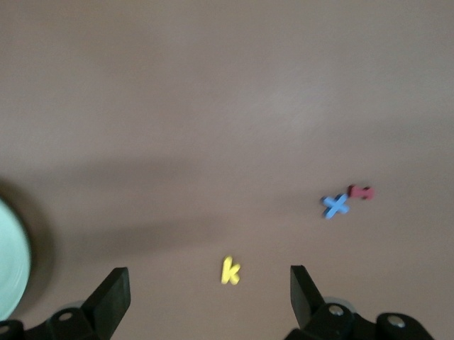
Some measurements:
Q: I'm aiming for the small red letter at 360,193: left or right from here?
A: Right.
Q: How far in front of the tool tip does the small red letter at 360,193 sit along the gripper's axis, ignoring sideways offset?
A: About 20.8 cm.
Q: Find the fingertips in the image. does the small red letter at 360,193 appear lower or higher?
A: Higher.
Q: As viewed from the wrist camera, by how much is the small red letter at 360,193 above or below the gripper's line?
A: Up by 0.6 cm.
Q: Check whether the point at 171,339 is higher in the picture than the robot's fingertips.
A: No.
